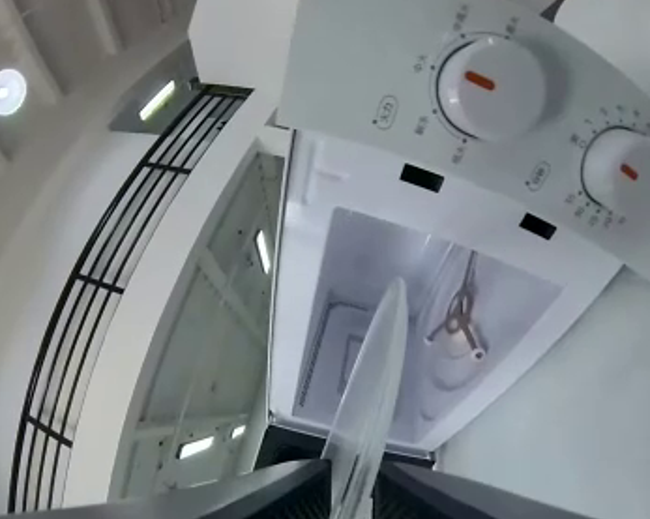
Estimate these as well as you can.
> What's the 3D distance the point at (x=527, y=424) to the point at (x=532, y=381) (inches)?
1.8 inches.
> Measure how far the point at (x=111, y=246) and the knobs located at (x=491, y=83) are from each other. In inches, please.
134.0 inches.
> Give an estimate of the distance between the point at (x=120, y=497) and the point at (x=109, y=274). In inches, please.
81.8 inches.
> Based on this photo, what's the distance between the point at (x=472, y=458) and the point at (x=240, y=118) (inches)?
145.5 inches.
